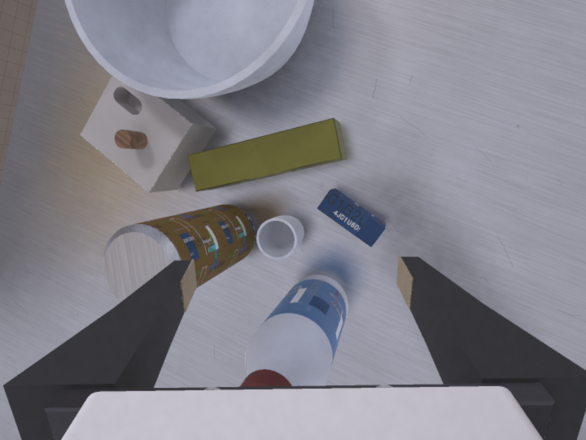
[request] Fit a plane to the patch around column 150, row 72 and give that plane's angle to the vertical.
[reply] 14 degrees
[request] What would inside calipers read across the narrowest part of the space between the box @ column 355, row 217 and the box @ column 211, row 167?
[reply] 2 cm
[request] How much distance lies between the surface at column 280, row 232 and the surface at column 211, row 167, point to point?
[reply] 8 cm
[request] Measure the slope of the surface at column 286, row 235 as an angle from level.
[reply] 0 degrees
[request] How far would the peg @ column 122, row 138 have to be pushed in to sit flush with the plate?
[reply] 2 cm
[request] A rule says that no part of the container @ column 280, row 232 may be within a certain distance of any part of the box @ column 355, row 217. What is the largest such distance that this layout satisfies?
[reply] 2 cm
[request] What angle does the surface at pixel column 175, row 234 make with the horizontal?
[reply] 90 degrees
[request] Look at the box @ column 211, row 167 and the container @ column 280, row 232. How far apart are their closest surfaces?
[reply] 3 cm
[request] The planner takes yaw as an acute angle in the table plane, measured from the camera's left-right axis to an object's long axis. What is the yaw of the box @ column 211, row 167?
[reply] 12 degrees
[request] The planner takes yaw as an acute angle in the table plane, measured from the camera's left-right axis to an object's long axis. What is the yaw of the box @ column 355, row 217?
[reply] 34 degrees
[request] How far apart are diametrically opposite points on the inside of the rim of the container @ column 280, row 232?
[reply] 3 cm
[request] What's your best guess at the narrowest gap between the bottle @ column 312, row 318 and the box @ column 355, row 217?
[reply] 5 cm
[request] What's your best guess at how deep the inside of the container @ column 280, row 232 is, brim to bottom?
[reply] 3 cm
